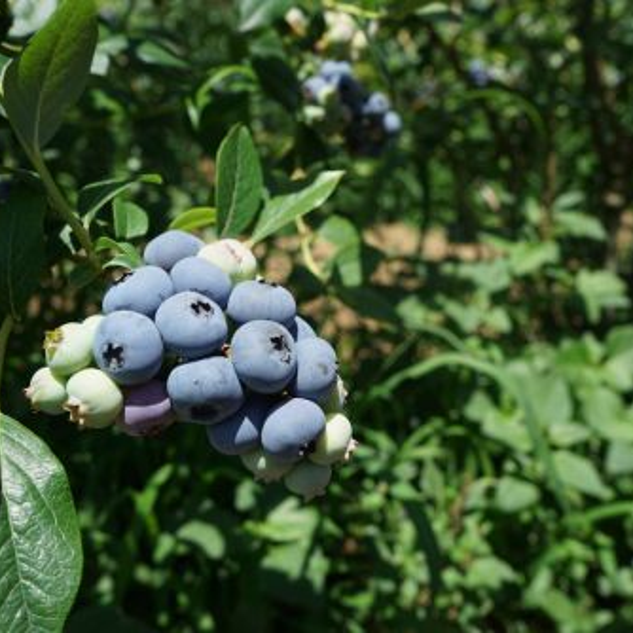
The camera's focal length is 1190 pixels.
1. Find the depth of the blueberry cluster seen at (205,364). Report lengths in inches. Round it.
Estimated at 9 inches.
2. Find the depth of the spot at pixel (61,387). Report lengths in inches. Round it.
Estimated at 10 inches.
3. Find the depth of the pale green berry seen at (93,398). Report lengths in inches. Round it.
Estimated at 10 inches.
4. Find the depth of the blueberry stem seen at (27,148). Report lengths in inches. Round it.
Estimated at 10 inches.
